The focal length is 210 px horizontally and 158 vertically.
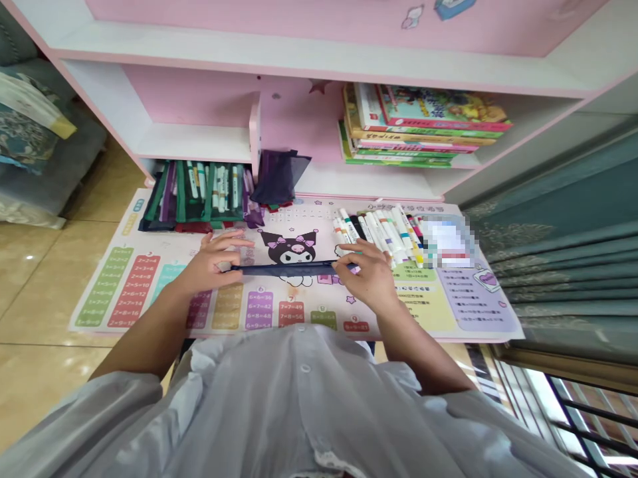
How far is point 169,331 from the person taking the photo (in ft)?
0.858

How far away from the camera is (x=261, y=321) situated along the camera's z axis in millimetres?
356

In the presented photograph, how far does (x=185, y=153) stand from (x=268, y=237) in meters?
0.301

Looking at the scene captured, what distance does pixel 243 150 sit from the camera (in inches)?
16.96

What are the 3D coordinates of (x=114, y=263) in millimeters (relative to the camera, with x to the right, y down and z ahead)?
(-395, 65, 324)

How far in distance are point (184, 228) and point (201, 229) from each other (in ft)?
0.111

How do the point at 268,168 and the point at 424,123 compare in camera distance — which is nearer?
the point at 424,123

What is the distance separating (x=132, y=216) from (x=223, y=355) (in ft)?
1.367

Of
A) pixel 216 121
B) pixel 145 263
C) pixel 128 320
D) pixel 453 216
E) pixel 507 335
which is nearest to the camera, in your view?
pixel 128 320

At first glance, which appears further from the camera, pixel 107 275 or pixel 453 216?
pixel 453 216

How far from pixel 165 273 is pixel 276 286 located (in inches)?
8.68

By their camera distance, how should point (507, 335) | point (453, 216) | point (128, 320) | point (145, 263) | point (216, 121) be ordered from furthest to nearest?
point (453, 216) > point (507, 335) > point (216, 121) > point (145, 263) > point (128, 320)

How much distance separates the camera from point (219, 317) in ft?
1.108

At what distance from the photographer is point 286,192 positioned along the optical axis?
1.521 ft

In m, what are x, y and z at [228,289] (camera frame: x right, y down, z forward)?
(-0.171, 0.129, 0.365)

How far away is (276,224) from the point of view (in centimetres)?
46.5

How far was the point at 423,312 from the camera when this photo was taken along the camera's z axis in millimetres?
454

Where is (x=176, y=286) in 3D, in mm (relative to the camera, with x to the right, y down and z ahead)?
(-208, 93, 266)

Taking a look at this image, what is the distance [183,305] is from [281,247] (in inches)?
9.08

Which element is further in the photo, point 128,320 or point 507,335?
point 507,335

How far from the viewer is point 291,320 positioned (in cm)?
37.3

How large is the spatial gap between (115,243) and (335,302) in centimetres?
47.1

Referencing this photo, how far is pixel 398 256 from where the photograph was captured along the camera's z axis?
1.519 feet
